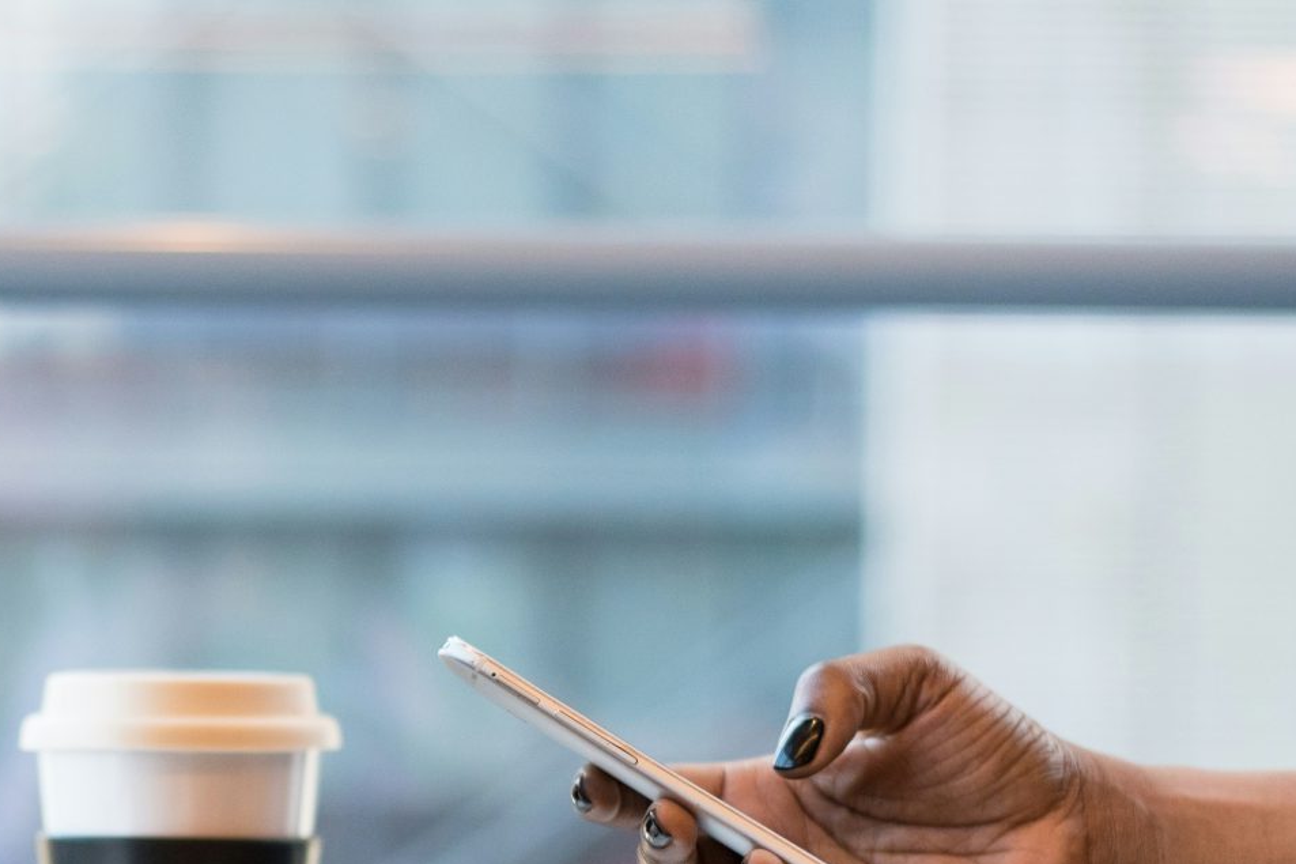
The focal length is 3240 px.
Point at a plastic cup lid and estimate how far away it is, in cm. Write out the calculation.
Position in the image: (178, 713)
Edges: (27, 716), (339, 724)
Span in pixels = √((339 − 27)² + (724 − 716)²) = 312 px
Actual span ≈ 8.6 cm
Distance = focal length × actual span ÷ span in pixels = 3240 × 8.6 ÷ 312 = 89.3 cm
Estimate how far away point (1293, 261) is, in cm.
99.6
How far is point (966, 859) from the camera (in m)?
0.963
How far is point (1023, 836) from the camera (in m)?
0.943
